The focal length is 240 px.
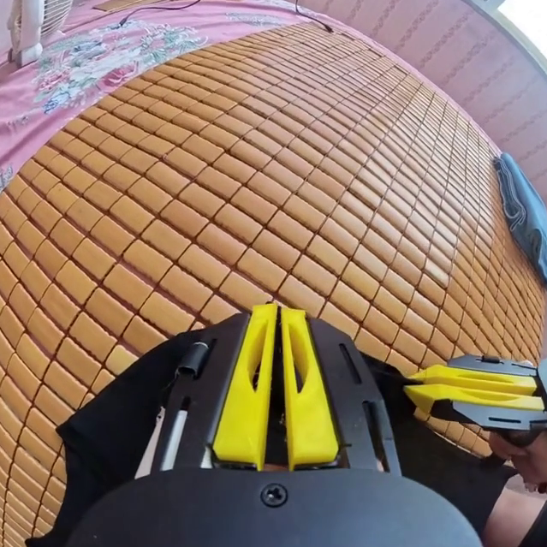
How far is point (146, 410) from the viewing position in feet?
0.448

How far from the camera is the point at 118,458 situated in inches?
4.73

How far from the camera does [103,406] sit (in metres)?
0.129

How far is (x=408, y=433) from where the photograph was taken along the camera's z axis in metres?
0.175

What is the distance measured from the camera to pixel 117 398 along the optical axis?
0.440ft

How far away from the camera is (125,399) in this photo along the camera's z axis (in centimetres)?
13.5

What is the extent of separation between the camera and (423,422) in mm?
184
